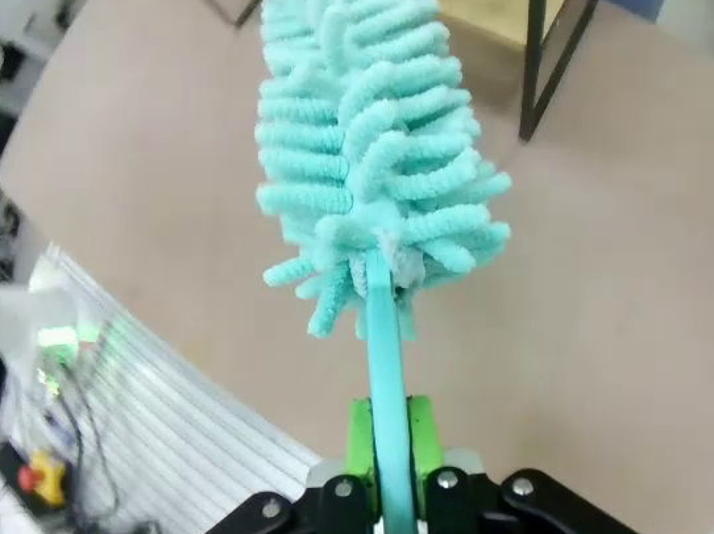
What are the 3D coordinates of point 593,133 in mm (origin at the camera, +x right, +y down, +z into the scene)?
(237, -138, 425)

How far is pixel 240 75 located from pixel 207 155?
11.0 centimetres

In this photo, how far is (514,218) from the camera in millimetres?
440

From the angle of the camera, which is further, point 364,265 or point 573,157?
point 573,157

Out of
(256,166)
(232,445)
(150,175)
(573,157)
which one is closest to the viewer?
(573,157)

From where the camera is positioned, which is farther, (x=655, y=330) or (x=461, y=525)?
(x=655, y=330)

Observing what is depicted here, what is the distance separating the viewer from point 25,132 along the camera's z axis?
0.687m

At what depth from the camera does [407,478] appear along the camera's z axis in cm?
12.4

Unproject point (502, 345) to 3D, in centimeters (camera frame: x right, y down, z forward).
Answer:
(13.8, 7.4, 43.0)

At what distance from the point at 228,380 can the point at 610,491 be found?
422 millimetres

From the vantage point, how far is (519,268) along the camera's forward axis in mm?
433

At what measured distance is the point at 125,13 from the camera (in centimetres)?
64.3

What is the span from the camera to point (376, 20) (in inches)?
6.05

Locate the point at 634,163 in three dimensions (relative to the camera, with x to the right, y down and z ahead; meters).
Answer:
(0.276, -0.106, 0.410)

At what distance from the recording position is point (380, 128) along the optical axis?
147mm

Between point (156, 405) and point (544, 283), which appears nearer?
point (544, 283)

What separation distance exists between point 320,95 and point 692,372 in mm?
428

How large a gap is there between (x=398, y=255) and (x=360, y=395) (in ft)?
1.085

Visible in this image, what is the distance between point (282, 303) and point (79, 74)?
0.556m

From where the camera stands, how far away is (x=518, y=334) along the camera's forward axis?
0.427 metres

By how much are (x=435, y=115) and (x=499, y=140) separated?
1.059ft

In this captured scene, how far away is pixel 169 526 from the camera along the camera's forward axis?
67.1 cm

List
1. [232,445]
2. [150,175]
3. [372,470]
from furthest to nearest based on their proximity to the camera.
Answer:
[232,445], [150,175], [372,470]
